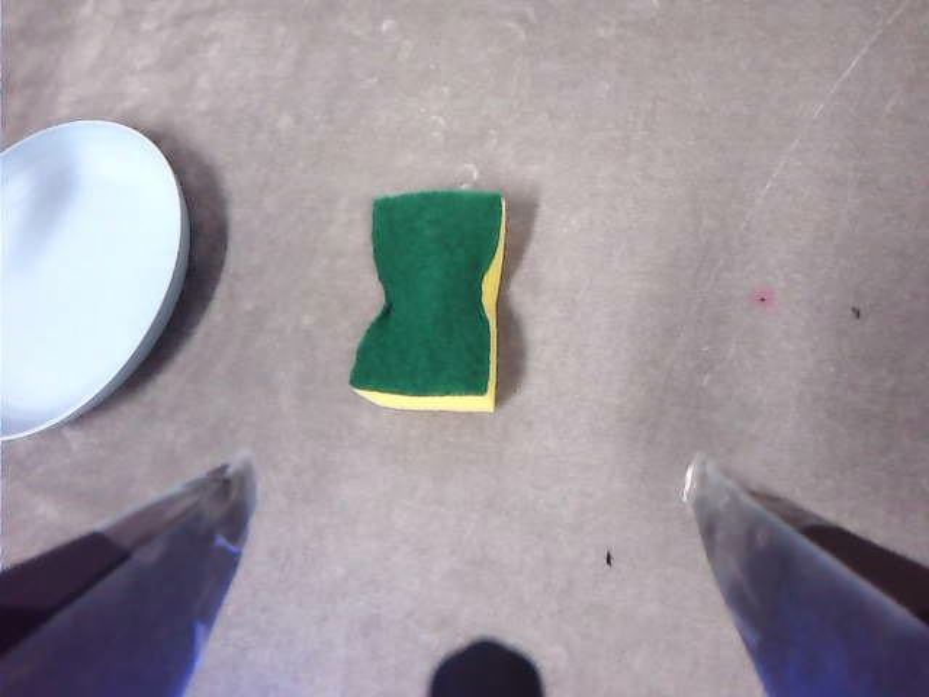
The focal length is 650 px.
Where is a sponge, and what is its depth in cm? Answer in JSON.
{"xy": [431, 301], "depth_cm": 30.1}
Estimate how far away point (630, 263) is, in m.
0.316
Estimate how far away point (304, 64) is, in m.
0.409
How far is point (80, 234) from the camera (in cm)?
40.9
